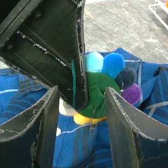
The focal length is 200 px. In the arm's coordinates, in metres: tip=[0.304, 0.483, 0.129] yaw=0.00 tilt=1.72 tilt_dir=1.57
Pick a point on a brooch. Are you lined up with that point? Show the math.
Brooch: at (109, 77)
Where the gripper would land, going straight down: (83, 124)
Error right in the picture ≈ 0.022 m
Error up in the picture ≈ 0.016 m
Picture right, in the arm's axes = (cos(yaw), sin(yaw)) = (cos(0.00), sin(0.00)) = (1.000, 0.000)
Picture up, in the arm's axes = (-sin(yaw), cos(yaw)) = (0.000, 1.000)
Move = error right × picture right + error up × picture up = 0.022 × (1.000, 0.000) + 0.016 × (0.000, 1.000) = (0.022, 0.016) m
New position = tip + move = (0.304, 0.483) + (0.022, 0.016) = (0.326, 0.499) m
Length of the move = √(0.022² + 0.016²) = 0.027 m
Lined up (within 0.02 m)? 0.027 ≥ 0.02, so no
